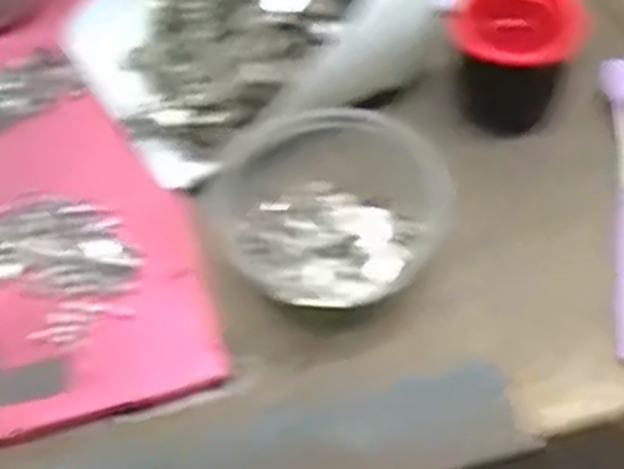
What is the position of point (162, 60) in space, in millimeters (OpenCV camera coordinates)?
(-83, -97, 556)

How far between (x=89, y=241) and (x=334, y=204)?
12.0cm

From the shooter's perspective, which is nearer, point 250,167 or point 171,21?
point 250,167

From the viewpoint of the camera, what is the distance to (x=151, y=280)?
0.475 m

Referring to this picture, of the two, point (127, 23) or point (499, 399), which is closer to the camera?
point (499, 399)

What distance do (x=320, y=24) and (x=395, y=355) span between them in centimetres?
17.4

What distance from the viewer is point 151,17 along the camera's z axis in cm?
57.6

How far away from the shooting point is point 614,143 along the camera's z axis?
51.5cm

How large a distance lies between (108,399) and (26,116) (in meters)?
0.180

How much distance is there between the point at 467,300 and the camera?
45.8 cm

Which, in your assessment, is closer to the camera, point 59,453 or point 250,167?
point 59,453

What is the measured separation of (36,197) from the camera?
1.673 feet

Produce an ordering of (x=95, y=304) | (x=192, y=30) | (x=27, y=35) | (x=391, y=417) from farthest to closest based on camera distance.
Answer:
(x=27, y=35) → (x=192, y=30) → (x=95, y=304) → (x=391, y=417)

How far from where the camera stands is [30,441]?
0.444m

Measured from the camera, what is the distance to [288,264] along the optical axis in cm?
47.0

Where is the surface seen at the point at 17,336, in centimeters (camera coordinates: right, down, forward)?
(-13.5, 4.7, 46.2)

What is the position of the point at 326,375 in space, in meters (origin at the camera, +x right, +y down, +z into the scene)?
(0.007, 0.064, 0.450)

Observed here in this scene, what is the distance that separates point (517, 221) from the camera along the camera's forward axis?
48.7 centimetres

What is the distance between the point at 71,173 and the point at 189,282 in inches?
3.83

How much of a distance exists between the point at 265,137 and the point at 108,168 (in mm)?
88

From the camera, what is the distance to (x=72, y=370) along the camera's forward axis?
0.459 metres

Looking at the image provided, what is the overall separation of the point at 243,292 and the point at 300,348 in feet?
0.120

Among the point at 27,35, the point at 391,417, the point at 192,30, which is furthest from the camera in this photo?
the point at 27,35
